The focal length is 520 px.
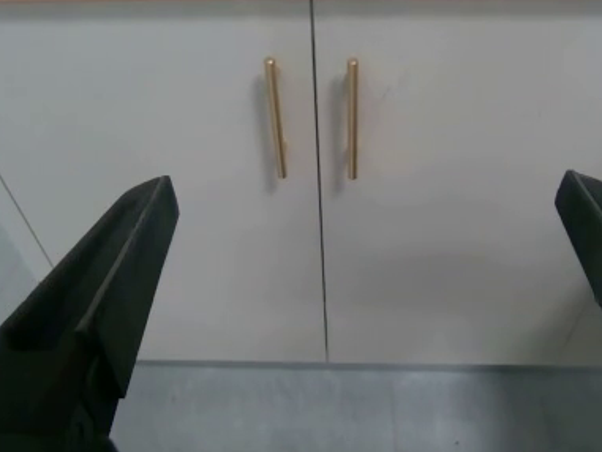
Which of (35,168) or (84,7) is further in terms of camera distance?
(35,168)

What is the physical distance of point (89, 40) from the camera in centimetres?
49.8

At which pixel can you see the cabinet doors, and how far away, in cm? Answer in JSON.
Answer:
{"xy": [318, 158], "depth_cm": 58.7}

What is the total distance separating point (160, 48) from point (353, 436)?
0.72 meters

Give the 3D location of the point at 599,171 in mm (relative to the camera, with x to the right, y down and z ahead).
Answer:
(350, -64, 575)

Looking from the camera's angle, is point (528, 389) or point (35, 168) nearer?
point (35, 168)

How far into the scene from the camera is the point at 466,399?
939mm

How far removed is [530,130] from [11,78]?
1.804 ft

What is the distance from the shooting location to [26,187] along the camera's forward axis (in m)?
0.64

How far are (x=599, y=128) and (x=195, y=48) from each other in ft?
1.43

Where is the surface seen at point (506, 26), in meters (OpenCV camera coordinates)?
(0.192, -0.187, 0.461)

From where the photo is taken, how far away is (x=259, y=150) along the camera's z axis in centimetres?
58.1

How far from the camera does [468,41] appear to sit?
47.4 cm

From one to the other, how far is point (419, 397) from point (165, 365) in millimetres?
495

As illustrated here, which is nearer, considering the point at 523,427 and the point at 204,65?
the point at 204,65

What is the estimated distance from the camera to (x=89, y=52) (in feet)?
1.67

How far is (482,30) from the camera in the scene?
0.47 metres

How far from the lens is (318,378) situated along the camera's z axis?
98.6 cm
